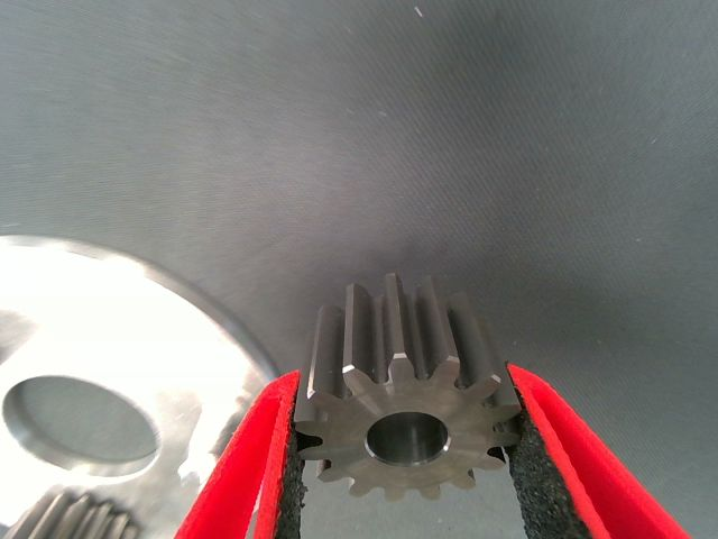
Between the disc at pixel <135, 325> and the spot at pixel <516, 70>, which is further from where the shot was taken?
the disc at pixel <135, 325>
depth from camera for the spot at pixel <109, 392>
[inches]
5.5 in
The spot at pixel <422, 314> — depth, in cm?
8.3 cm
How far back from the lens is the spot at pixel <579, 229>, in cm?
11.2 cm
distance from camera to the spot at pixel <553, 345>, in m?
0.130 m
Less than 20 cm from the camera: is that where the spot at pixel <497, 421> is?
yep
